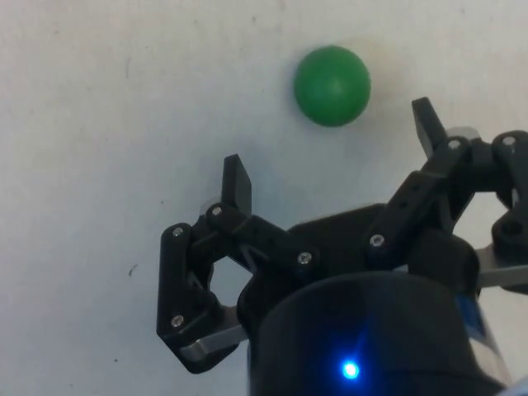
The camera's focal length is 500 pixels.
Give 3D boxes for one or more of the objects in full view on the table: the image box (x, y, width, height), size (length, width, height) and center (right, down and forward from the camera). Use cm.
green ball: [294, 45, 76, 81]; [4.1, 3.7, 4.1]; [3.8, -6.8, 28.7] cm

